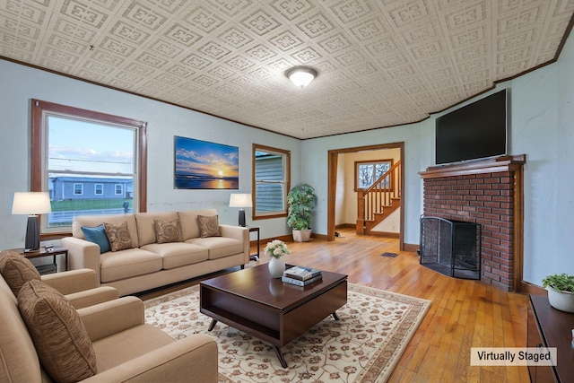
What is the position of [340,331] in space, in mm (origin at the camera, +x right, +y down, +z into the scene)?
(458, 1202, 2404)

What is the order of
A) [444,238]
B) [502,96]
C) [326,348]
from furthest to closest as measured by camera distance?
1. [444,238]
2. [502,96]
3. [326,348]

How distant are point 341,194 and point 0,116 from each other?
793 cm

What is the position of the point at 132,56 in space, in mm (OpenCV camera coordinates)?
(-1620, -1418, 2932)

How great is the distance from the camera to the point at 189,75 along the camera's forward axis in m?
3.41

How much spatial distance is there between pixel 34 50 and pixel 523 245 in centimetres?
577

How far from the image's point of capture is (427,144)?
17.1ft

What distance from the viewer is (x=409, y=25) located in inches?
93.2

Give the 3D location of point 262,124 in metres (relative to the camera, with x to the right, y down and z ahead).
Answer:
(-0.50, -1.37, 5.72)

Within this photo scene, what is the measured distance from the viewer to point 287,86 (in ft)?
12.2

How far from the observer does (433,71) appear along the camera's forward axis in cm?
324

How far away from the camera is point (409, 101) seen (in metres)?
4.30

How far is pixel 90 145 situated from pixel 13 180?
901 mm

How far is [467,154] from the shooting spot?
4035mm

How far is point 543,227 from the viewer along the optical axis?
312 cm

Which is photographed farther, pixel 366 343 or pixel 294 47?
pixel 294 47

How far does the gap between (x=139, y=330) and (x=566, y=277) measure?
272 cm

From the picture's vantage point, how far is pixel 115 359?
4.24 ft

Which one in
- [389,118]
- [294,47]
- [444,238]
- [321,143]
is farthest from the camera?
[321,143]

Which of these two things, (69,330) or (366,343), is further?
(366,343)

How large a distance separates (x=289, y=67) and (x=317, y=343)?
277 centimetres

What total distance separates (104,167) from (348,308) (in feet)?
11.9
